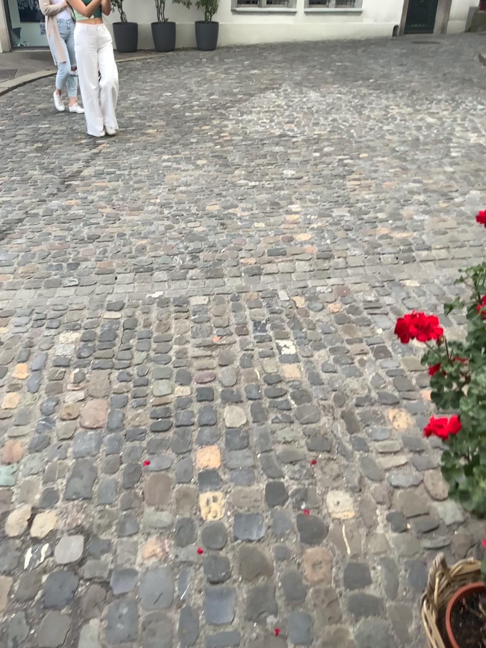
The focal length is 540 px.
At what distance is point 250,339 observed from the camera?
2627 mm

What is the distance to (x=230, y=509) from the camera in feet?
5.77

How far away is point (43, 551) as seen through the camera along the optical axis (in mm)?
1637

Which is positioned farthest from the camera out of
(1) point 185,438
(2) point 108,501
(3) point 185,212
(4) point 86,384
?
(3) point 185,212

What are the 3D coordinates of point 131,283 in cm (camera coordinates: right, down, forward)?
(-65, -20, 315)

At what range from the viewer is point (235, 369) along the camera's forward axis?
7.94 feet

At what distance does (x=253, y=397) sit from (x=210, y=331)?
55cm

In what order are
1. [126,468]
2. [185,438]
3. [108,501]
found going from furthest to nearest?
[185,438] → [126,468] → [108,501]

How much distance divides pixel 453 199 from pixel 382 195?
0.53 meters

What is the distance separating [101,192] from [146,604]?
11.8ft

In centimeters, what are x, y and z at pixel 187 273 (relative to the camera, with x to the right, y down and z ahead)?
(-33, -26, 324)

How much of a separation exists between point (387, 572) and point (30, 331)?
79.4 inches

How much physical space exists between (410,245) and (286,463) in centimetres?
206

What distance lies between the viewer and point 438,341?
1.03 meters

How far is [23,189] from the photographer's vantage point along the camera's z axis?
14.9 feet

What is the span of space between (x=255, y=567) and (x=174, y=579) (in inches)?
9.3

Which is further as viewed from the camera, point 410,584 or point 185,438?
point 185,438

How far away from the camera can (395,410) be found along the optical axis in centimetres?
217

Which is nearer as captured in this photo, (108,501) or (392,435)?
(108,501)

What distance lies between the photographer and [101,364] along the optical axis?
8.13 feet

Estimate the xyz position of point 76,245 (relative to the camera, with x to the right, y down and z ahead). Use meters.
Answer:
(-1.12, -0.48, 3.61)

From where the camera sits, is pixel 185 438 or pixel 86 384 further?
pixel 86 384

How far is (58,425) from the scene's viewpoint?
2.13 meters
